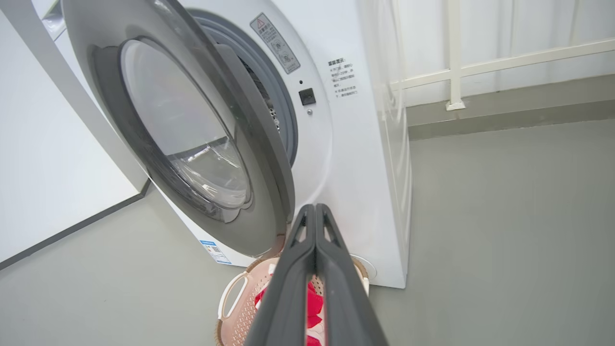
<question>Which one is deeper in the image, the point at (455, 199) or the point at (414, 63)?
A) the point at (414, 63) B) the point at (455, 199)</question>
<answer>A</answer>
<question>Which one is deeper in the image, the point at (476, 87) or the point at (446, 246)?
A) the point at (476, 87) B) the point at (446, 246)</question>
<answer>A</answer>
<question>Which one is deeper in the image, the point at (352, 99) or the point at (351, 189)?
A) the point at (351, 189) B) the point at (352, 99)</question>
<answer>A</answer>
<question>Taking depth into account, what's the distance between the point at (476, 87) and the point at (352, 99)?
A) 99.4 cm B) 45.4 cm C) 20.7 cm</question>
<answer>A</answer>
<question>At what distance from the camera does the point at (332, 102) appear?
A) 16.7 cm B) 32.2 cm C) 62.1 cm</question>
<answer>B</answer>
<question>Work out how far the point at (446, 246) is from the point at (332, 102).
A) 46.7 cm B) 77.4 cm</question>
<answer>A</answer>
